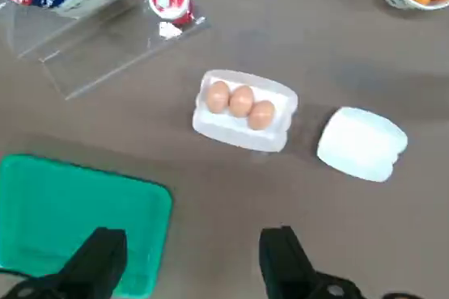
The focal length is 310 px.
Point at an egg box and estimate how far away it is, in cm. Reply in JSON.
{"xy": [224, 128], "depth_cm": 56.8}
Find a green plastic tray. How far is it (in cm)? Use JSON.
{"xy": [53, 204], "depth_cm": 63.1}
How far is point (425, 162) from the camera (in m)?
0.60
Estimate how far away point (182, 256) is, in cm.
65.5
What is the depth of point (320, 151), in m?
0.56
